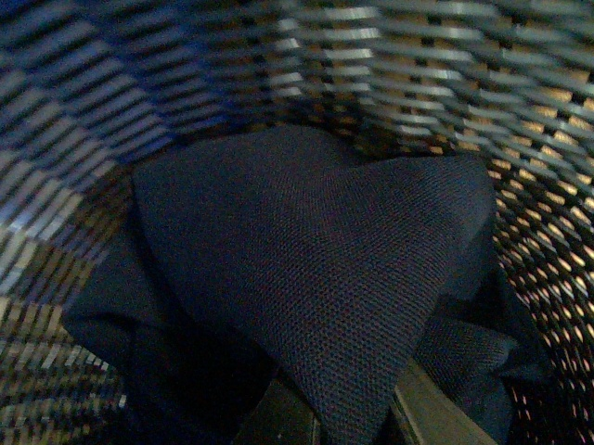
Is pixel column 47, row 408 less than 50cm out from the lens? yep
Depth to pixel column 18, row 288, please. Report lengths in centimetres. 18cm
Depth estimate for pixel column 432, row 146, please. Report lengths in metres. 0.18m
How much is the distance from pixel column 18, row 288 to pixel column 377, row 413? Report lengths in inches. 7in
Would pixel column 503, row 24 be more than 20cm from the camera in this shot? nope
